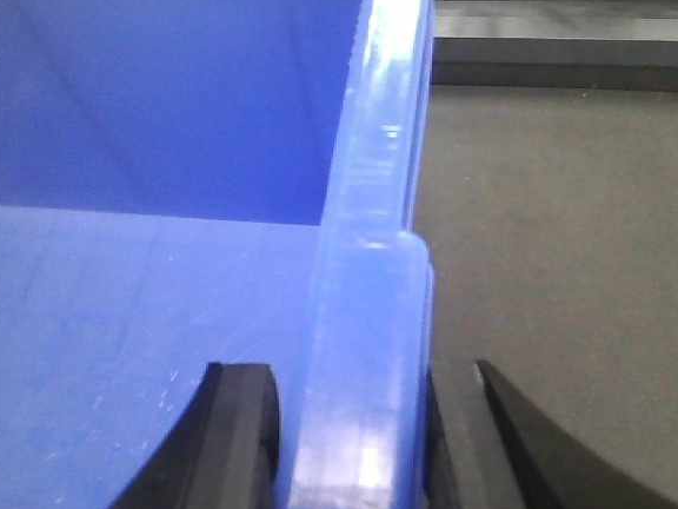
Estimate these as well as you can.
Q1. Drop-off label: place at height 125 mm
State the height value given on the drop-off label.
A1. The label gives a height of 125 mm.

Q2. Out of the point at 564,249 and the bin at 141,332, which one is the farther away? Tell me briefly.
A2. The point at 564,249 is farther.

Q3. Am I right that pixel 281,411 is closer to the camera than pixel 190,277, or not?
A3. Yes.

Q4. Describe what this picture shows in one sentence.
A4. A close-up view over the rounded rim of a blue container, with a plain grey-brown surface to the right and dark gripper fingers at the bottom edge.

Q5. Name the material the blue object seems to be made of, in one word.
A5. Plastic

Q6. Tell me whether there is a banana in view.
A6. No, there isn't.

